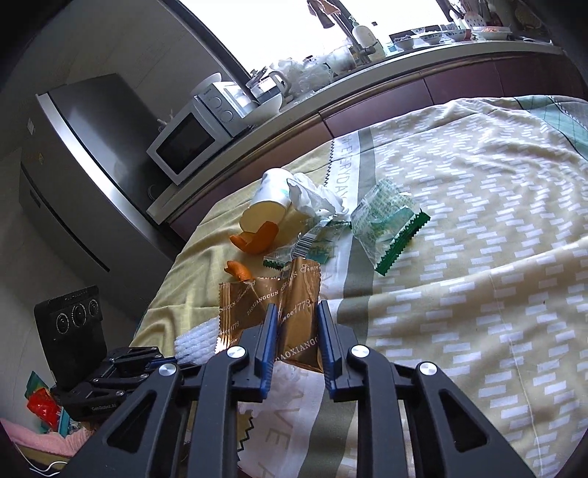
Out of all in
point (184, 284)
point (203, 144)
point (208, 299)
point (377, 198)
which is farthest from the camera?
point (203, 144)

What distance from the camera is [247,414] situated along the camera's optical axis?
134 millimetres

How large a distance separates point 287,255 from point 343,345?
12.4 centimetres

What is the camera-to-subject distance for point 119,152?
0.716m

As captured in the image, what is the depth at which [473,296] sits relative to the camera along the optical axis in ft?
0.325

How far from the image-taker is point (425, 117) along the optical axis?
0.251 m

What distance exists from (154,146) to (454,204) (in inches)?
42.97

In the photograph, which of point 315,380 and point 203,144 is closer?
point 315,380

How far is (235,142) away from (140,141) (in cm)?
60.5

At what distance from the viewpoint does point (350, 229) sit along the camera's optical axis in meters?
0.207

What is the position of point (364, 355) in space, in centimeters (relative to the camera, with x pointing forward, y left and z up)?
(7.6, -2.5, -3.7)

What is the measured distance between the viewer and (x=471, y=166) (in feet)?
0.521

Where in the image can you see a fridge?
(74,166)

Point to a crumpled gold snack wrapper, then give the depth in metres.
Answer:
(257, 305), 0.132 metres

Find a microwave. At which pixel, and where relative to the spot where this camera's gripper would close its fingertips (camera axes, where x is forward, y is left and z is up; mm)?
(199,136), offset (636, 394, 516)

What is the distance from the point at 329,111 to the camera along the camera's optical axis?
0.535 metres

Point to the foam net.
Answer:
(195, 342)

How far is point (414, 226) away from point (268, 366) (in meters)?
0.130

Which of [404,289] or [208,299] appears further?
[208,299]

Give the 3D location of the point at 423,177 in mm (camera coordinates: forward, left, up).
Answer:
(190, -128, 78)

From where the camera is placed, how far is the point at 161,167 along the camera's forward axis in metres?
0.855
